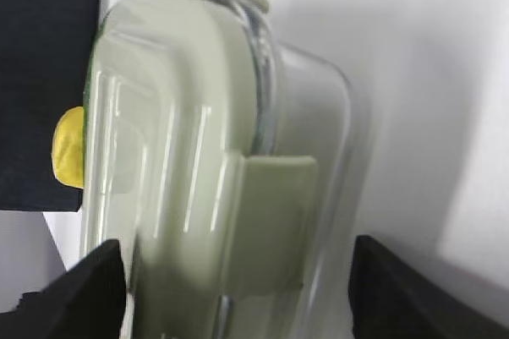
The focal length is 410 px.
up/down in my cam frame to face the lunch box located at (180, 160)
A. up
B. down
A. up
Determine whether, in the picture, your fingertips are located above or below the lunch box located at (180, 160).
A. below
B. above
A. below
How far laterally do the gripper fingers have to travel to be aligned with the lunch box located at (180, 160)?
13 millimetres left.
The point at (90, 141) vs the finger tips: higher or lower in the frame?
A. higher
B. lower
A. higher
